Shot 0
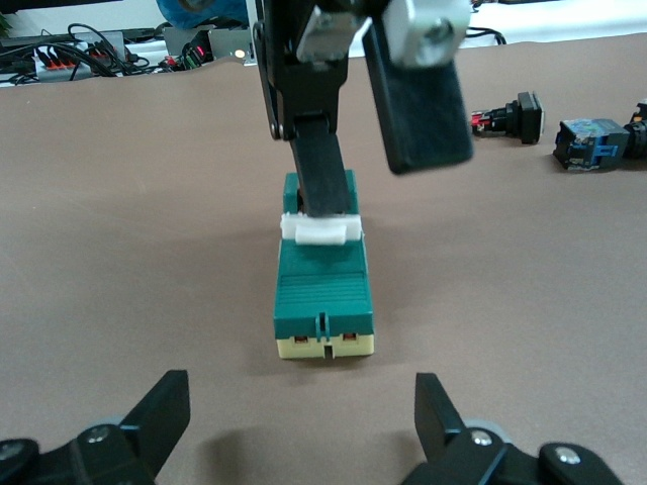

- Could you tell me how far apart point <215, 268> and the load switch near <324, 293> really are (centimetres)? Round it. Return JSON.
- {"estimate_cm": 9}
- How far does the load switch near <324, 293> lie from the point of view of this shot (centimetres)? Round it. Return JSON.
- {"estimate_cm": 17}
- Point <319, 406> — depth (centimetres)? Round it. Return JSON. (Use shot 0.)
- {"estimate_cm": 16}
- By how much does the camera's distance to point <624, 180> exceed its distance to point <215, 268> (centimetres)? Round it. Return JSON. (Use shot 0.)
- {"estimate_cm": 5}
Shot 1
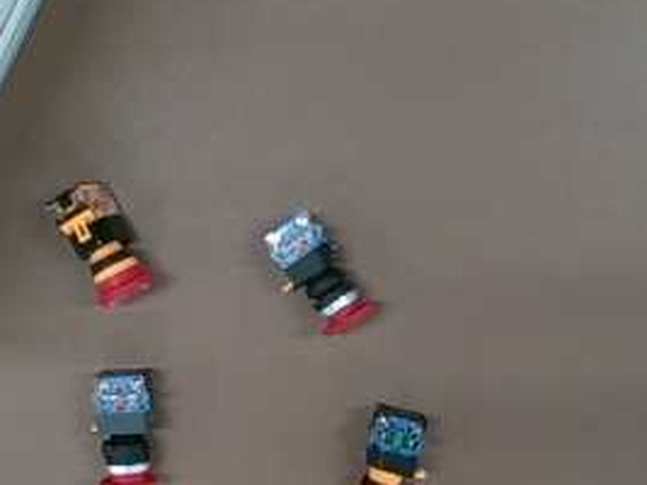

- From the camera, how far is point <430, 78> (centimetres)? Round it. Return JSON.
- {"estimate_cm": 61}
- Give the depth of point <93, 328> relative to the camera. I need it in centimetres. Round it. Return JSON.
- {"estimate_cm": 62}
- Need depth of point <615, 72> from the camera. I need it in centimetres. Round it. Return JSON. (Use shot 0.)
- {"estimate_cm": 52}
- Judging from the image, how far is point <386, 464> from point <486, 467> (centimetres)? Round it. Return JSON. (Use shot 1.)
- {"estimate_cm": 8}
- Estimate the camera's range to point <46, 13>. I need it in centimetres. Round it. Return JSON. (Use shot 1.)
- {"estimate_cm": 61}
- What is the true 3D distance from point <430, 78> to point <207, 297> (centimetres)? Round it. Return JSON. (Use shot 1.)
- {"estimate_cm": 20}
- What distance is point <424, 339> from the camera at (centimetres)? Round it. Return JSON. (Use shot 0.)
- {"estimate_cm": 19}
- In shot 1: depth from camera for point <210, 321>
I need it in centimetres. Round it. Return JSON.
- {"estimate_cm": 62}
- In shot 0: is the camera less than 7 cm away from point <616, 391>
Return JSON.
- {"estimate": false}
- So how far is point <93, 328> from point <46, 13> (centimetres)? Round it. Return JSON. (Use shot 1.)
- {"estimate_cm": 21}
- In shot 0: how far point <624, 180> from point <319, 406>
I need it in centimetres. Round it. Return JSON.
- {"estimate_cm": 29}
